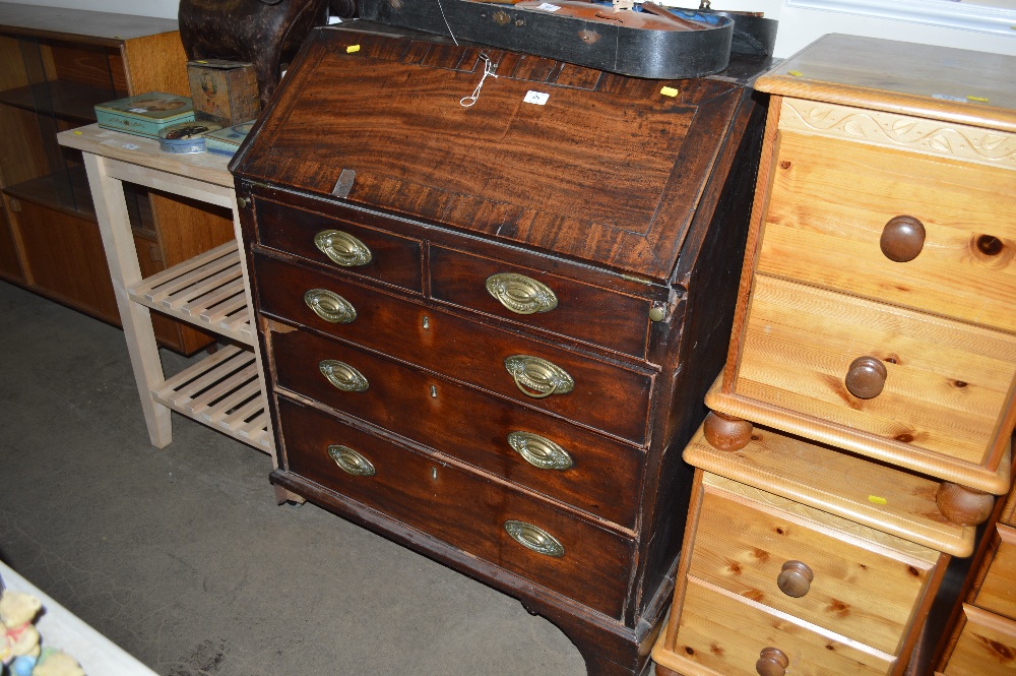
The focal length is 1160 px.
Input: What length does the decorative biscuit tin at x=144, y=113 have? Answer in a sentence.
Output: I'd put the decorative biscuit tin at x=144, y=113 at 0.7 feet.
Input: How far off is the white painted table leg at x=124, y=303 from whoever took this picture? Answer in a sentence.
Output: It's roughly 9.4 feet from the lens.
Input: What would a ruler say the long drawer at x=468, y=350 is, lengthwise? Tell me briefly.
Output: close to 2.6 feet
